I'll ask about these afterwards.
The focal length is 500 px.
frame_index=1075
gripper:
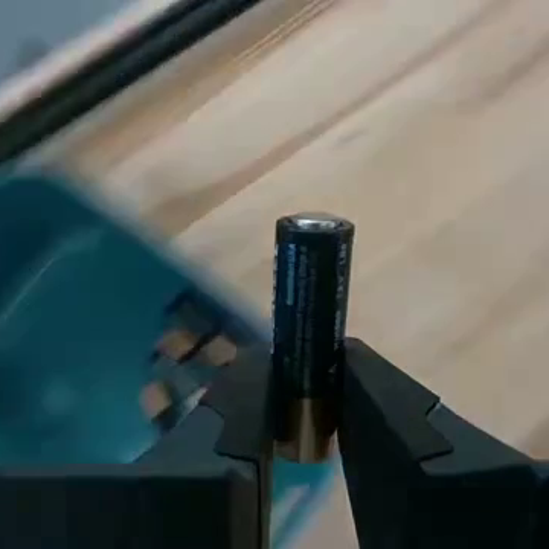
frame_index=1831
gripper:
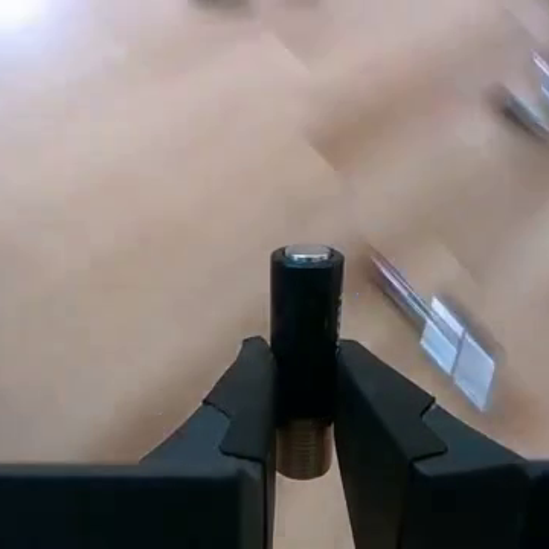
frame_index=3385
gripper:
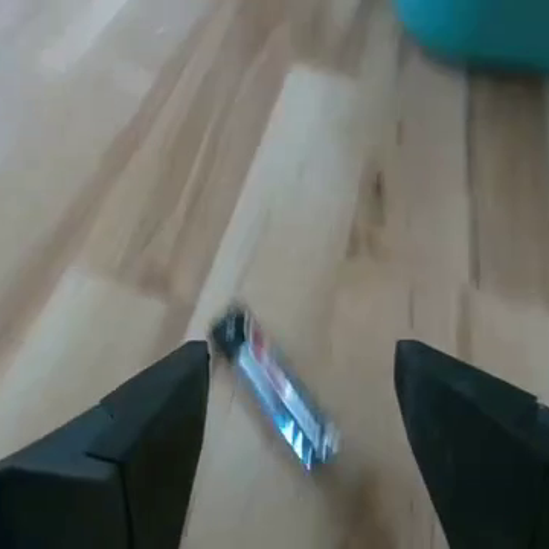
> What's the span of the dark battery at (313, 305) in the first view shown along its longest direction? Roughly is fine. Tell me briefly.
I make the dark battery at (313, 305) in the first view shown about 5cm.
